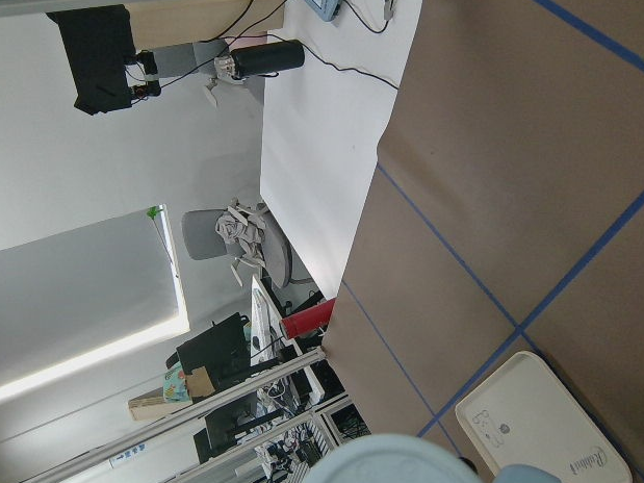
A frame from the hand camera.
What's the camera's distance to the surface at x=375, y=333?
1.183 meters

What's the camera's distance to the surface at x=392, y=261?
1.002 meters

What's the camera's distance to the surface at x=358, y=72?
1.075 meters

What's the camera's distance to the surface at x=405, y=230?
0.923 meters

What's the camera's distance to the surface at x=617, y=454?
0.641 meters

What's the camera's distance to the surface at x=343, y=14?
1.051 meters

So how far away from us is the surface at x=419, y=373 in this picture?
1.048 meters

